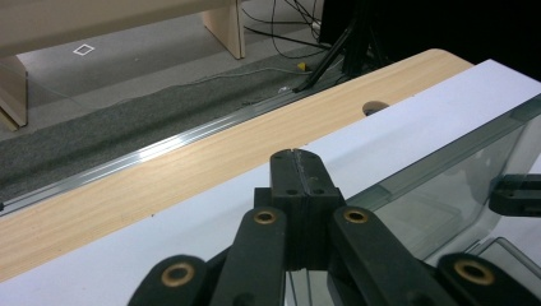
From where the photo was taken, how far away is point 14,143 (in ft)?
3.93

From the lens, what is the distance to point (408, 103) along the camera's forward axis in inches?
16.22

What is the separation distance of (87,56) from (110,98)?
484 mm

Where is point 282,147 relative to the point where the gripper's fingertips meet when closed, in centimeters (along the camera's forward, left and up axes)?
(27.0, -0.7, 1.6)

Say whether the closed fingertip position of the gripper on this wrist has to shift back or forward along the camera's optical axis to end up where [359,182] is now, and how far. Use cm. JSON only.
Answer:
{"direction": "forward", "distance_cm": 20.9}

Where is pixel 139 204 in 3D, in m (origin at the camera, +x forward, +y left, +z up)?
(0.325, 0.154, -0.060)

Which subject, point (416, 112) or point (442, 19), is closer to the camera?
point (416, 112)

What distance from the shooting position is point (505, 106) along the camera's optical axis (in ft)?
1.32

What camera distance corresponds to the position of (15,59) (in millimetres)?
1450

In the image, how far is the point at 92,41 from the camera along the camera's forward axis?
1.76 m

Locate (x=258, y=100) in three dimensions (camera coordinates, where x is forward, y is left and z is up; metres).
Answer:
(1.392, 0.062, 0.268)

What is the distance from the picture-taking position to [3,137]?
4.007 feet

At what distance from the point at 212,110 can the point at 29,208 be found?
3.483 ft

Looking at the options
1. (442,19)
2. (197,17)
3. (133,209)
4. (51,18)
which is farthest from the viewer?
(197,17)

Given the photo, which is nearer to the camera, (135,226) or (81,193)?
(135,226)

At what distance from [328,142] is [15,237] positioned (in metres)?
0.37

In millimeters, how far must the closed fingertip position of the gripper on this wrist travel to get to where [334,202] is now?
35

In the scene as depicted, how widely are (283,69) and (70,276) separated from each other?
1449 mm

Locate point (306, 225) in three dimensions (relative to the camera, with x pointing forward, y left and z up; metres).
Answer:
(0.081, -0.011, -0.021)

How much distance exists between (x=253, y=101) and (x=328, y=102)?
3.204 ft

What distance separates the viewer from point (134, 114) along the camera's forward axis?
132.6 cm

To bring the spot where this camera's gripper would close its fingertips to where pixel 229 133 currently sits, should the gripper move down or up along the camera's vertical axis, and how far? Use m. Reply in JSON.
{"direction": "up", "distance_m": 0.037}

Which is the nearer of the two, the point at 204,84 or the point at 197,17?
the point at 204,84

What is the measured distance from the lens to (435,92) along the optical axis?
42.7 centimetres

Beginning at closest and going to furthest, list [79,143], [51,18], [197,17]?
1. [51,18]
2. [79,143]
3. [197,17]

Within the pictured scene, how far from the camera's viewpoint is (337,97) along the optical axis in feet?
1.48

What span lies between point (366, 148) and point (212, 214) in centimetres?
20.9
